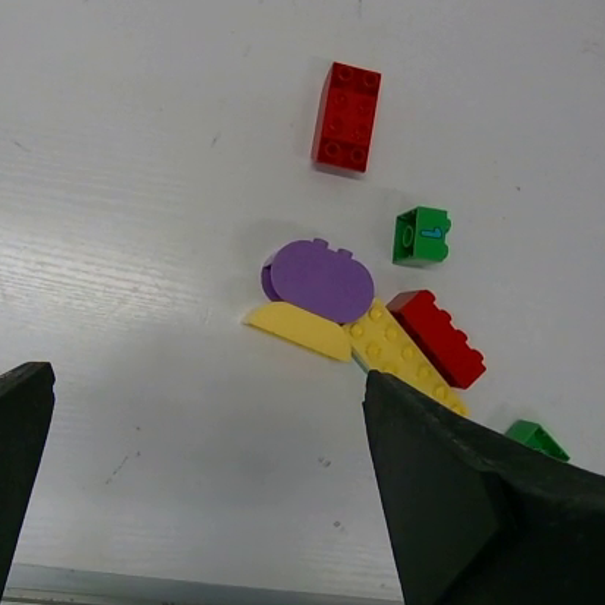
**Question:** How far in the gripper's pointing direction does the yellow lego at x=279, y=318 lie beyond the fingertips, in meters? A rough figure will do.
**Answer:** 0.13 m

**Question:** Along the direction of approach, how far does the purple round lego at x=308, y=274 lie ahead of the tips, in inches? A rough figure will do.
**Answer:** 6 in

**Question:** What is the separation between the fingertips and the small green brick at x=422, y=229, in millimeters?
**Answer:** 238 mm

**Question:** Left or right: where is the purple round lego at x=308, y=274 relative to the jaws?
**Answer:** right

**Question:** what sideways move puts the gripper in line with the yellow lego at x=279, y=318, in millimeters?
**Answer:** right: 34 mm

